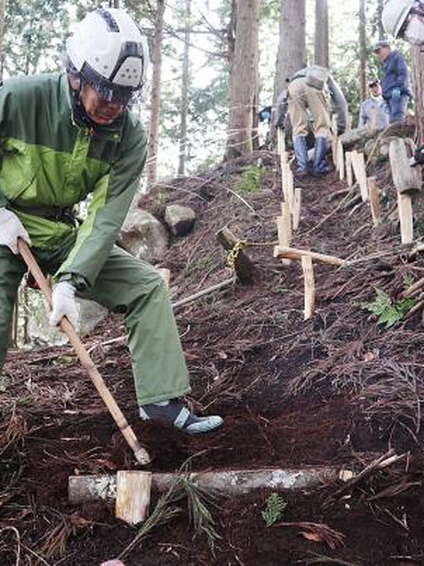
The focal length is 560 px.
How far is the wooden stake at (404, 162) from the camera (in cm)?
417.6
